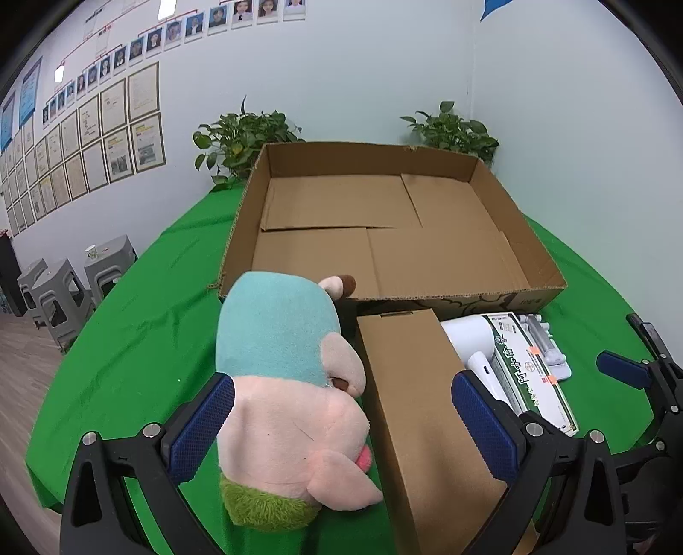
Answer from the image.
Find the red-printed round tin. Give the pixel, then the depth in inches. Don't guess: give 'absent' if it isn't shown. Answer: absent
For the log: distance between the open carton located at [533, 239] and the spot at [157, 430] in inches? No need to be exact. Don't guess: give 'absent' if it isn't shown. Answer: ~20 in
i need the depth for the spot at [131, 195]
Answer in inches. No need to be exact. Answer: 44 in from the camera.
